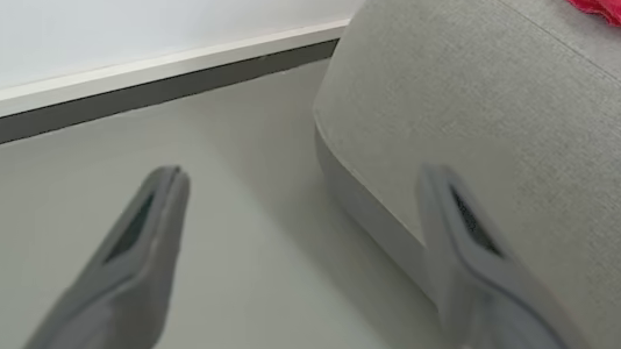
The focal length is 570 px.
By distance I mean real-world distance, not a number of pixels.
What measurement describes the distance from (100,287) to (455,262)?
51 millimetres

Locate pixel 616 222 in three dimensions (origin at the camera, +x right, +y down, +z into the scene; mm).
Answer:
(221, 35, 415)

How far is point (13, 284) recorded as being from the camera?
49.9 cm

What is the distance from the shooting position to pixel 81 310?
0.075 meters

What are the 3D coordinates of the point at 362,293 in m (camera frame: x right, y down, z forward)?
(0.056, 0.129, 0.627)

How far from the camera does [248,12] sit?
725 mm

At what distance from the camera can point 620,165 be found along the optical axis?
40.9 cm

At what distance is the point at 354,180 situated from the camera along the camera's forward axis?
1.935 feet

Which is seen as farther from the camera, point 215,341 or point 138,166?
point 138,166

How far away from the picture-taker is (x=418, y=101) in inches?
19.76

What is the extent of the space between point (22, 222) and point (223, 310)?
0.702 ft

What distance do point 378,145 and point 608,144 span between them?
0.663 ft

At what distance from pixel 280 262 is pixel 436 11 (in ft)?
1.007

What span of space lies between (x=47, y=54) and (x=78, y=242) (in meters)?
0.195

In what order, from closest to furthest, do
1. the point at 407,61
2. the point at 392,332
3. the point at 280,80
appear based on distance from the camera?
1. the point at 407,61
2. the point at 392,332
3. the point at 280,80

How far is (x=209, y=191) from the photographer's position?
2.144 ft

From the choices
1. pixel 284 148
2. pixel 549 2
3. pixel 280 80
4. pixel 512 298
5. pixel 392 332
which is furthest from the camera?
pixel 280 80

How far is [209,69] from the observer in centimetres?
74.5

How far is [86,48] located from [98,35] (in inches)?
0.75

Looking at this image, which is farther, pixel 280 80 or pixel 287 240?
pixel 280 80

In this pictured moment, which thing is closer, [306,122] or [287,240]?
[287,240]

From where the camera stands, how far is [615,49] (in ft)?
1.400

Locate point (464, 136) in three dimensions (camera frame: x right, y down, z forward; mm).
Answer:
(129, -32, 478)
